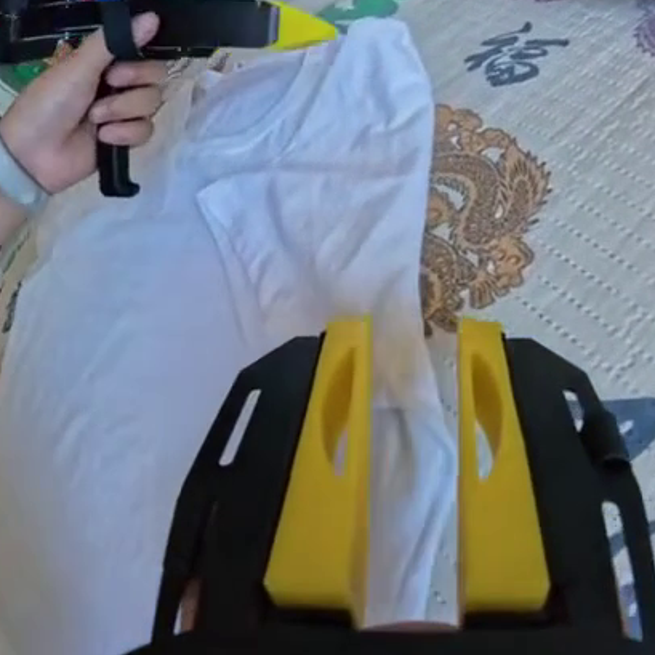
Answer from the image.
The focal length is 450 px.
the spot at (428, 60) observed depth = 0.267 metres
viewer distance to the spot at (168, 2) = 0.211 metres
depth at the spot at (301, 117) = 0.306 metres
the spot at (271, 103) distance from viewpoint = 0.336 metres
